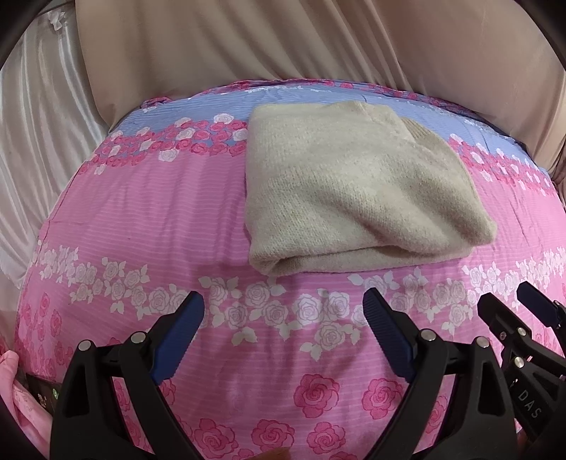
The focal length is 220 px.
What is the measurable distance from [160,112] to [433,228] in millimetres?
548

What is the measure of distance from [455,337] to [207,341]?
236 mm

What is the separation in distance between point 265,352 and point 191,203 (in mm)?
179

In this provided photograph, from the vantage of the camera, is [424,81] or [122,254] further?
[424,81]

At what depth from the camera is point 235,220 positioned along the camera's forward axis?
0.737 feet

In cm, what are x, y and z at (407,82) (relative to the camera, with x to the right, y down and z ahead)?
(33.5, -39.9, 40.9)

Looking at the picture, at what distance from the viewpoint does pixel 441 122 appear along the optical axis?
363mm

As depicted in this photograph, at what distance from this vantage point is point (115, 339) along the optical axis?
0.497ft

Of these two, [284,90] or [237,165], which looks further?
[284,90]

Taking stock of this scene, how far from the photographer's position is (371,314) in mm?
103

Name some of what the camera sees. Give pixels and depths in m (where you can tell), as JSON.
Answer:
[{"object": "cream knitted garment", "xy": [357, 188], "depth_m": 0.136}, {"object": "pink rose-print sheet", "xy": [142, 219], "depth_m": 0.230}, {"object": "pink cloth", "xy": [14, 396]}]

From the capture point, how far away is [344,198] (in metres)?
0.14

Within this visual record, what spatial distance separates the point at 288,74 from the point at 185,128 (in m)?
0.32

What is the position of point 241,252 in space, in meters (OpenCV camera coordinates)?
(-0.038, 0.020, 0.204)

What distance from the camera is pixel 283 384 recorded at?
14.0 centimetres

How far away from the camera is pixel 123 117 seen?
40.6 centimetres

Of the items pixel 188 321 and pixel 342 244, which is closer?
pixel 188 321

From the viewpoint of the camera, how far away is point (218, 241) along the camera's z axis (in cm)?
21.0
